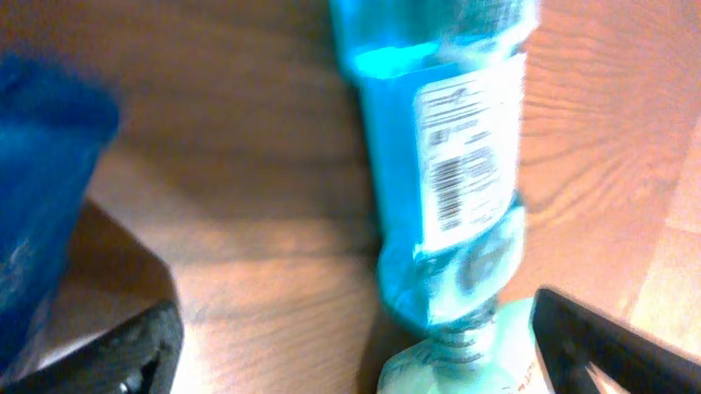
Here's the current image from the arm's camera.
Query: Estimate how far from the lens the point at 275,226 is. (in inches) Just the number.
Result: 4.6
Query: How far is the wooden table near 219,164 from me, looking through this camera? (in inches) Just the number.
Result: 3.9
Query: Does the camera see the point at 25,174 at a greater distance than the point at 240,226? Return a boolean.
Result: false
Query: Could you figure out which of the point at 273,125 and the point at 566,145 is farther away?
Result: point at 566,145
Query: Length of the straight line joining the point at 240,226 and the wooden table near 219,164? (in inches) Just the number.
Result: 0.8
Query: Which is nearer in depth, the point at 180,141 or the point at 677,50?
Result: point at 180,141
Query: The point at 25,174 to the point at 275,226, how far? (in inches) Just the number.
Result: 2.5
